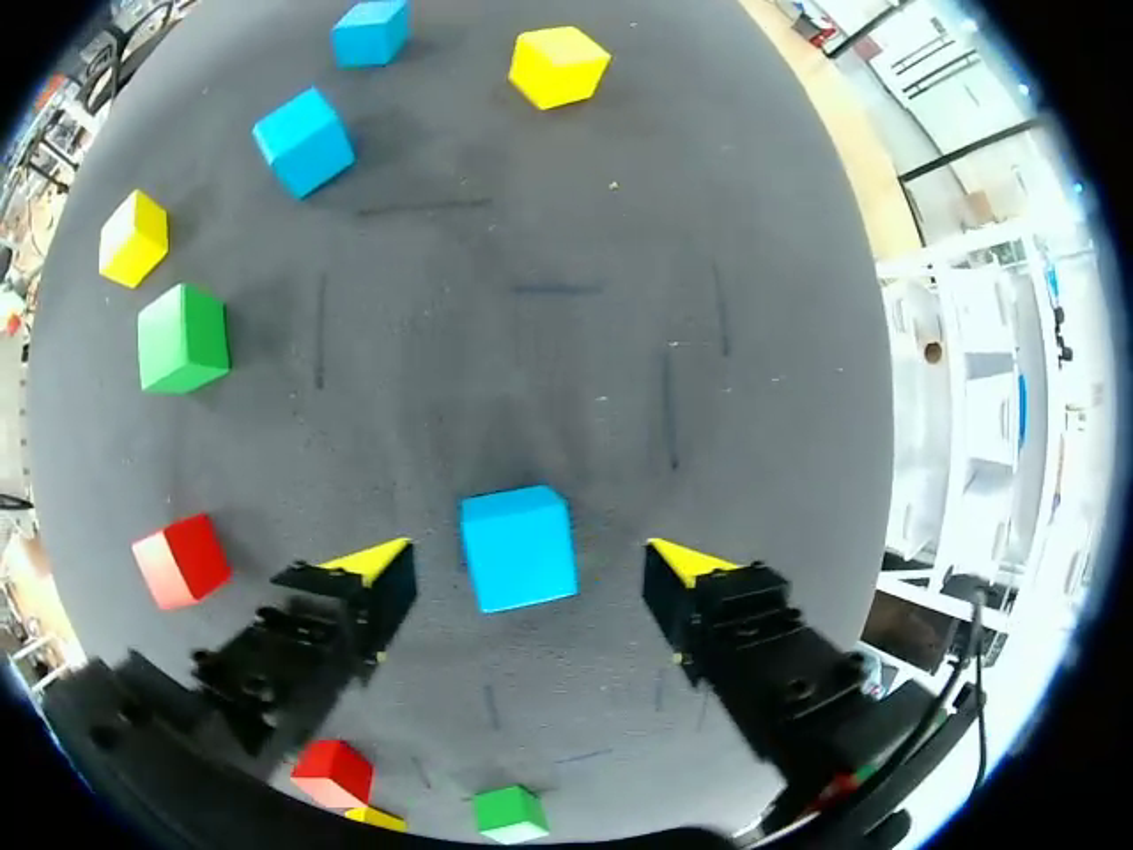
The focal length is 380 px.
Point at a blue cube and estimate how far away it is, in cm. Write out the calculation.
Pixel: (517, 530)
Edge pixels: (465, 558), (570, 539)
Apparent size = √((570 − 465)² + (558 − 539)²) = 107 px
Physical size ≈ 2.9 cm
Depth = focal length × physical size ÷ apparent size = 380 × 2.9 ÷ 107 = 10.3 cm
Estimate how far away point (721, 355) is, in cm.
14.2
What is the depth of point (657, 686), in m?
0.138
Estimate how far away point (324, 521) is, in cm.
11.4
